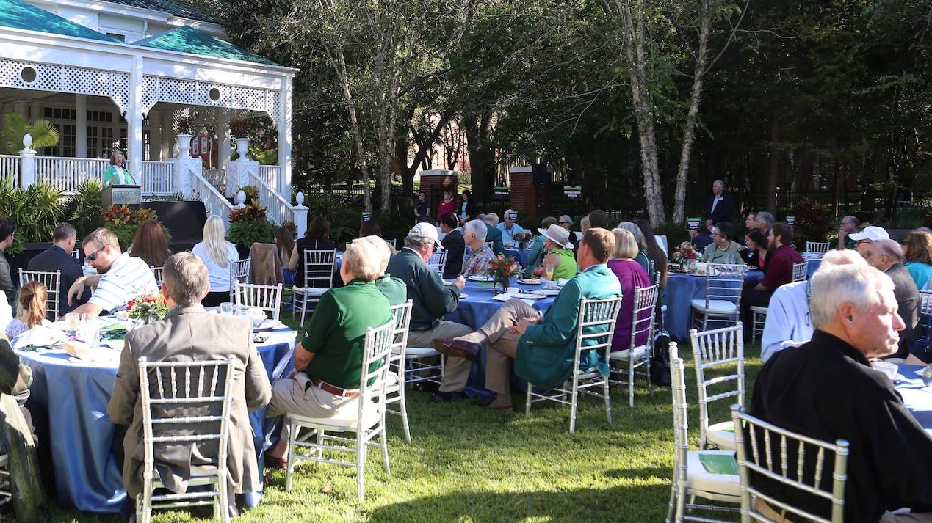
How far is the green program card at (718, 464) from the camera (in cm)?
387.1
